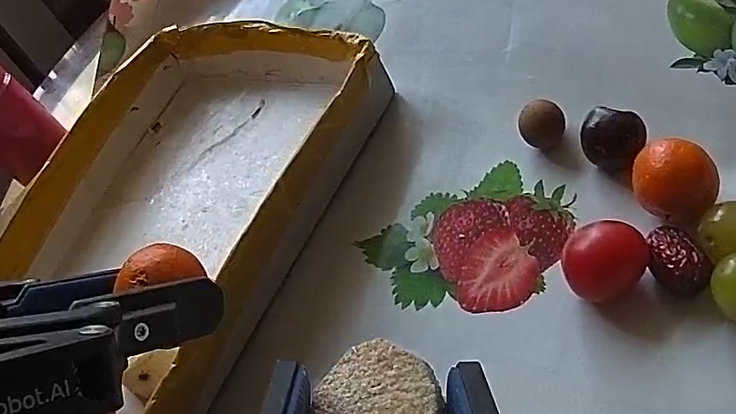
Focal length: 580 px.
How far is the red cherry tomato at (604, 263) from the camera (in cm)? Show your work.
True size ≈ 2.9 cm
Edges: (604, 221), (604, 302)
Size in pixels = 302 − 221 = 81 px
Depth = focal length × true size ÷ size in pixels = 580 × 2.9 ÷ 81 = 20.8 cm
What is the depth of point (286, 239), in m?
0.258
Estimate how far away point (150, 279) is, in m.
0.182
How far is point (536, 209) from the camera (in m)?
0.242
